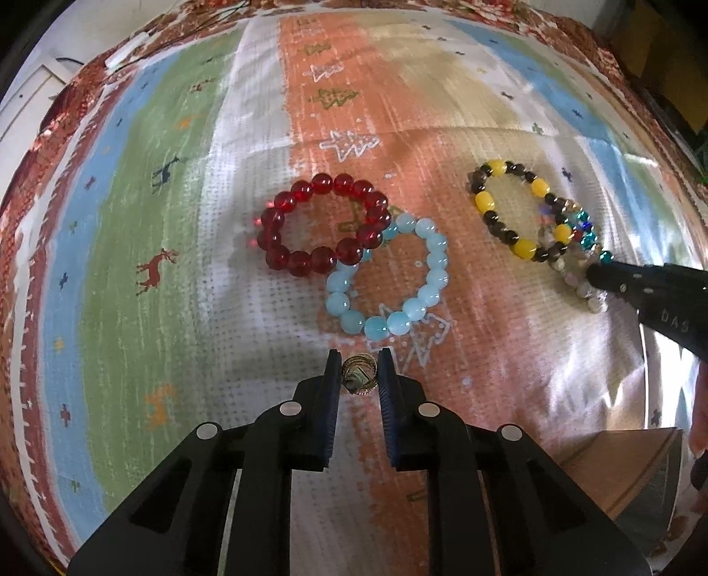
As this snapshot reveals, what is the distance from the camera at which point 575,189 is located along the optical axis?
17.0 cm

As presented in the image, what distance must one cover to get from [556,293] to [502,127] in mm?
155

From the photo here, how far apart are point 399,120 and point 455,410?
0.204 meters

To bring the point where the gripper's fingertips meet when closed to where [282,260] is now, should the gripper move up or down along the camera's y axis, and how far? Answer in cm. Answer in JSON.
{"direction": "up", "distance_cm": 5.2}

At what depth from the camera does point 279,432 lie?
6.7 cm

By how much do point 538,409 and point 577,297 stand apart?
0.082 meters

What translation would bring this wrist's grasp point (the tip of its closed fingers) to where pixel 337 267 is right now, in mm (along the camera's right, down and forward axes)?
(-11, -48, 9)

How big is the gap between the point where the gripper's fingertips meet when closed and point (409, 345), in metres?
0.027

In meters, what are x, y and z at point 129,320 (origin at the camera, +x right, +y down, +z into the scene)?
(-0.143, 0.017, 0.125)

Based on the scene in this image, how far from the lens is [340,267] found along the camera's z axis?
0.459 ft

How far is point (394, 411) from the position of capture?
79mm

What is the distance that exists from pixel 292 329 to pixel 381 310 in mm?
45

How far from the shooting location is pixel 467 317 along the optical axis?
0.136 metres

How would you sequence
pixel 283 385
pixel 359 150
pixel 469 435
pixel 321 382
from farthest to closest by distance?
pixel 359 150 > pixel 283 385 > pixel 321 382 > pixel 469 435

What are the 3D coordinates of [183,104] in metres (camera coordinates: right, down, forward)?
(-0.190, -0.204, 0.195)

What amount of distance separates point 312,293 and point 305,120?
0.144 meters

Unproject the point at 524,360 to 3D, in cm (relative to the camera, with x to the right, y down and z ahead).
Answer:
(9.2, 3.8, 12.9)

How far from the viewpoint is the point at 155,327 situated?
124 millimetres

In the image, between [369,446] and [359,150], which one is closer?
[369,446]

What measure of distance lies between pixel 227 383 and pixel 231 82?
29.6 centimetres

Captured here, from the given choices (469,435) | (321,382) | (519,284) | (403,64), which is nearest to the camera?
(469,435)

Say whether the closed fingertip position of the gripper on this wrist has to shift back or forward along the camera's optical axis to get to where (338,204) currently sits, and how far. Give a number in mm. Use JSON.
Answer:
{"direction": "forward", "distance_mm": 24}

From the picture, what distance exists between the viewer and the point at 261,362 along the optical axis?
12.3 cm

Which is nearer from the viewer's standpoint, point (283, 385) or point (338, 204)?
point (283, 385)

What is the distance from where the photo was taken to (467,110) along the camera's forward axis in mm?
191

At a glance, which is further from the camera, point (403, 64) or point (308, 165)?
point (403, 64)

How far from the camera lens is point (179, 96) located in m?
0.202
